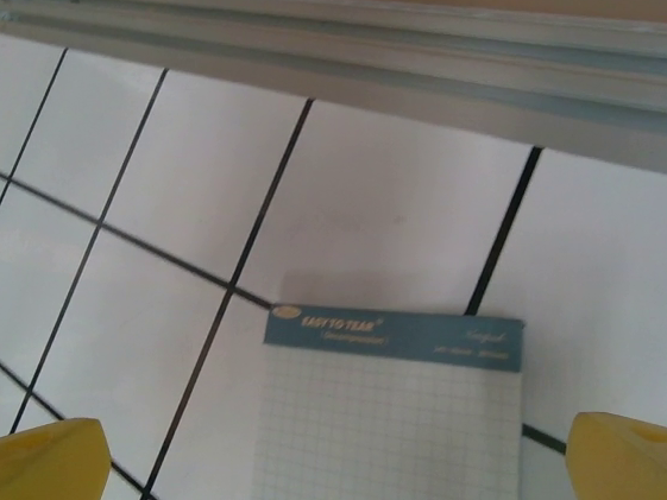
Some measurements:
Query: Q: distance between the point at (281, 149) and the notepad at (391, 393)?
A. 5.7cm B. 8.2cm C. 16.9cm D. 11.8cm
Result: D
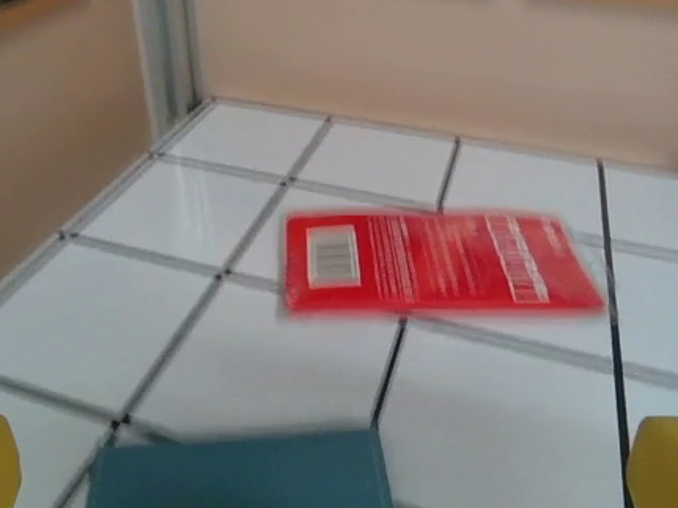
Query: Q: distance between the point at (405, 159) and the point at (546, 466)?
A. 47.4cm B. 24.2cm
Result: B
